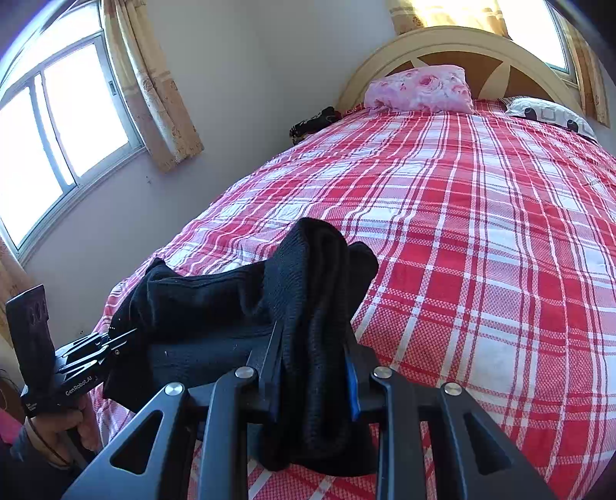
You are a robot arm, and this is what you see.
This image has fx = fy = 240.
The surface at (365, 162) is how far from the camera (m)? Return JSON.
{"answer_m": 0.461}

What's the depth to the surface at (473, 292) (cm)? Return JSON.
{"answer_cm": 17.9}

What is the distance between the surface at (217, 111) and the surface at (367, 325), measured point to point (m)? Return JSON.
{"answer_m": 1.573}

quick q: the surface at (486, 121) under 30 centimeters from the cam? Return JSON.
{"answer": false}

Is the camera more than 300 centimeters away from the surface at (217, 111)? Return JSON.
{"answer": false}

